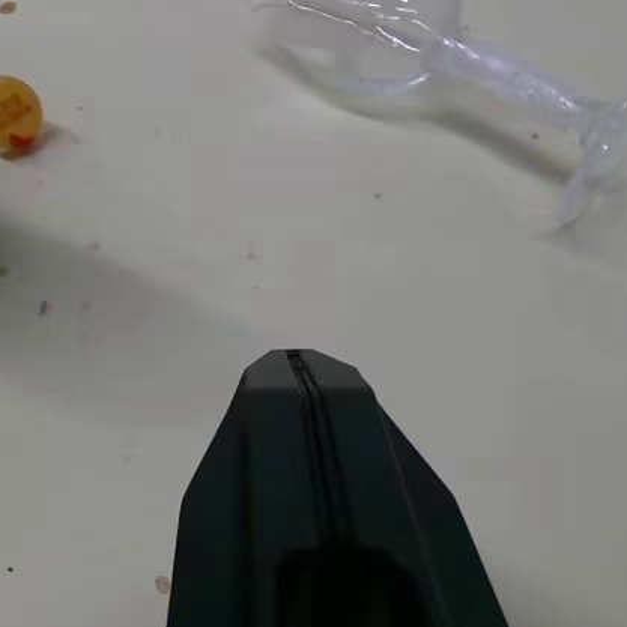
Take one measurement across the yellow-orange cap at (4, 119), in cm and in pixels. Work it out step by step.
Real size ≈ 2.9 cm
Edges: (4, 77), (4, 149)
Size in the image = 149 − 77 = 72 px
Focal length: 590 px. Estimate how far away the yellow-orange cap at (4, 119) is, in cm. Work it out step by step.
Distance = focal length × real size ÷ size in the image = 590 × 2.9 ÷ 72 = 23.8 cm
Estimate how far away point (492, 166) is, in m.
0.254
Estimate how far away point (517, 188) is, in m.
0.246
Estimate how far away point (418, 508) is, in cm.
6.3
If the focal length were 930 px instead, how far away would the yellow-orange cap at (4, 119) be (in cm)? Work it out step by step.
Distance = focal length × real size ÷ size in the image = 930 × 2.9 ÷ 72 = 37.5 cm
